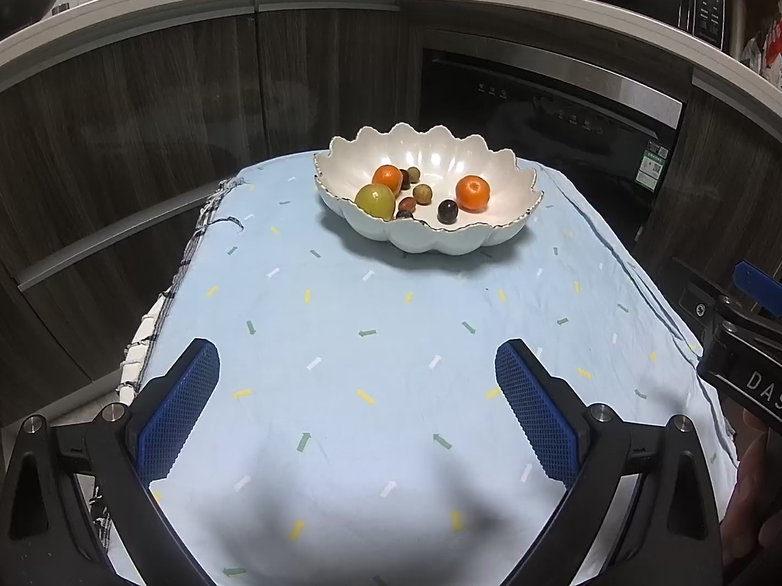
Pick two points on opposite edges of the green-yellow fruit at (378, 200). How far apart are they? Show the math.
Actual size ≈ 4.5 cm
Edges: (357, 194), (394, 205)
Apparent size = √((394 - 357)² + (205 - 194)²) = 39 px
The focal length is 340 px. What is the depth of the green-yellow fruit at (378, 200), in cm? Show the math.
Distance from the camera = focal length · actual size / apparent size = 340 · 4.5 / 39 = 39.2 cm
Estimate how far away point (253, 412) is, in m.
0.22
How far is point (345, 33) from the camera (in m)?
0.60
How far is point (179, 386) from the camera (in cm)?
7.9
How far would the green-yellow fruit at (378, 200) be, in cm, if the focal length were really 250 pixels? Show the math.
Distance from the camera = focal length · actual size / apparent size = 250 · 4.5 / 39 = 28.8 cm
